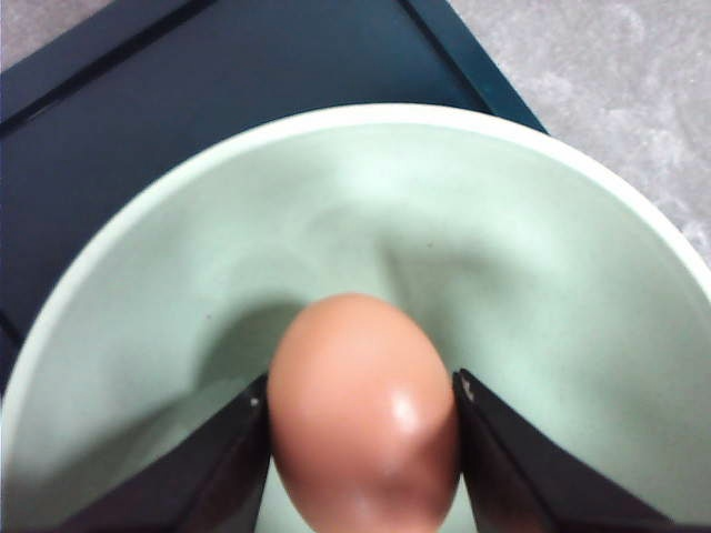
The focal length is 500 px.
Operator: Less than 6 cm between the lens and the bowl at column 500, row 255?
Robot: no
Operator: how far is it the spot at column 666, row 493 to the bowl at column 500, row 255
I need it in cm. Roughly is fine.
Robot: approximately 6 cm
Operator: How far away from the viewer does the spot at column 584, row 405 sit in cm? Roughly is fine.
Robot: approximately 13 cm
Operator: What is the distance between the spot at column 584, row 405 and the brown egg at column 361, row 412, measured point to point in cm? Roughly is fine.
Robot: approximately 6 cm
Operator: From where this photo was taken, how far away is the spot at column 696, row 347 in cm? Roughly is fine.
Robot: approximately 10 cm
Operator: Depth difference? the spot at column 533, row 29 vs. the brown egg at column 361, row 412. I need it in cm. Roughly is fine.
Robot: approximately 6 cm
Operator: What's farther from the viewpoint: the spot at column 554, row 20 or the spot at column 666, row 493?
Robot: the spot at column 554, row 20
